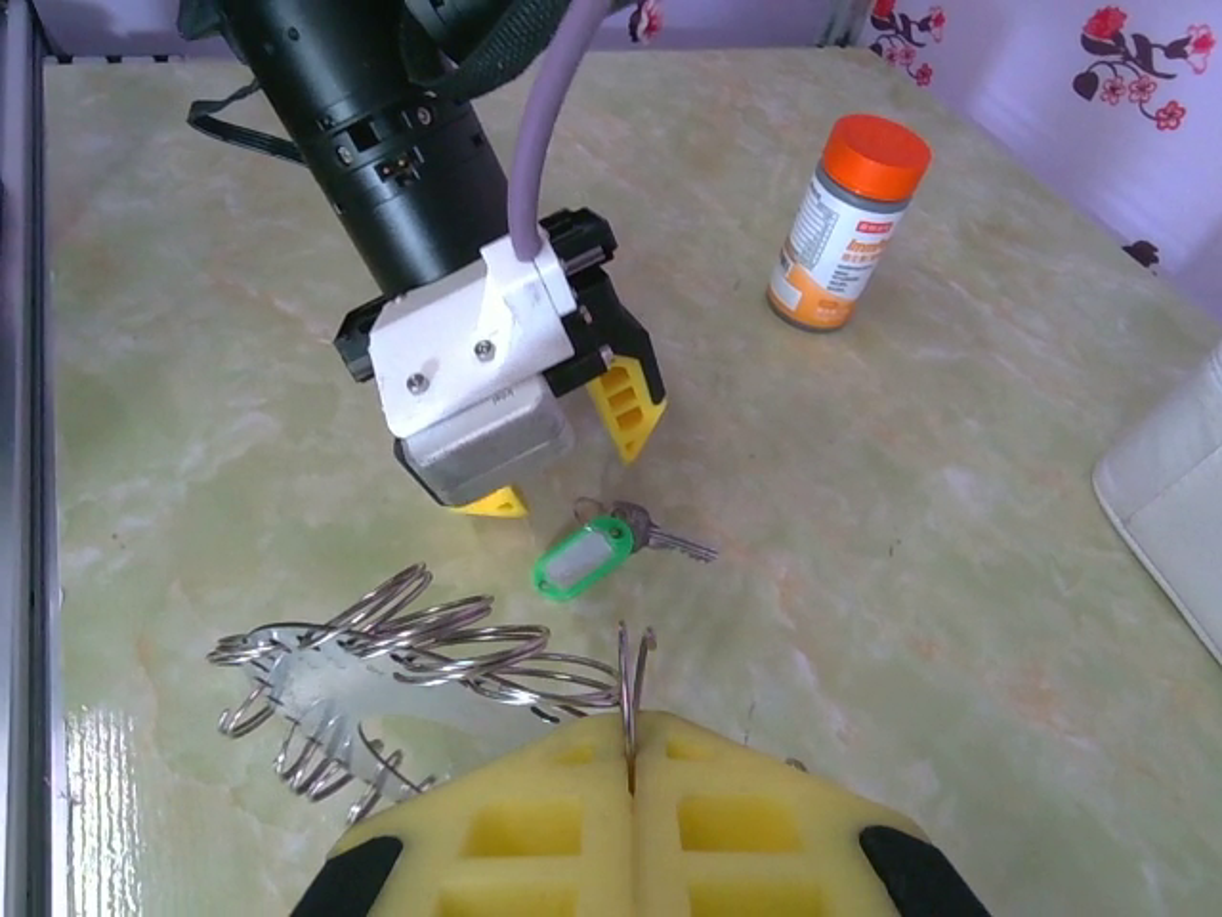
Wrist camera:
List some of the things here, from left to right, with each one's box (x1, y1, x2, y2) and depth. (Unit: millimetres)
- key with green tag: [533, 516, 634, 602]; 311 mm
- bottle with orange lid: [768, 113, 932, 331]; 361 mm

